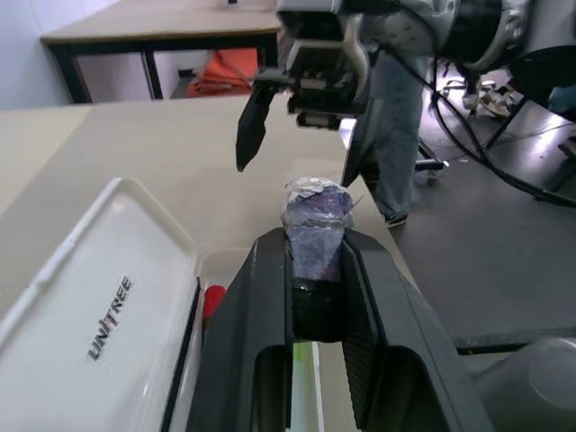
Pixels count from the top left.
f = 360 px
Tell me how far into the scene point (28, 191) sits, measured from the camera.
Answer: Around 15.4 inches.
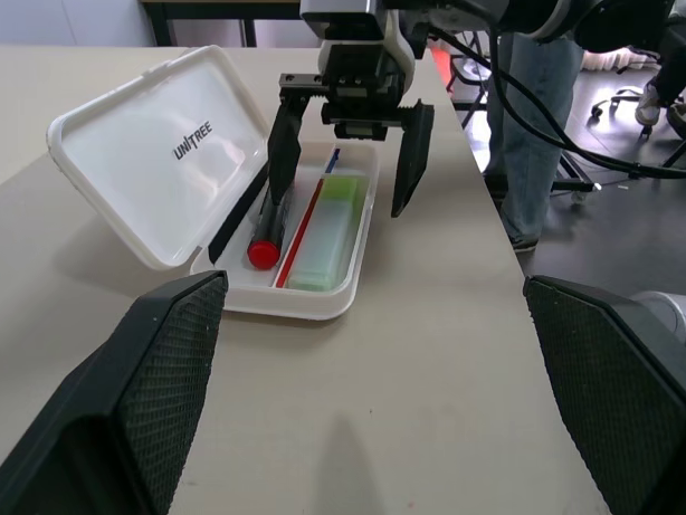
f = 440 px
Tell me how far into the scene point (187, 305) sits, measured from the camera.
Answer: Around 3.2 inches.
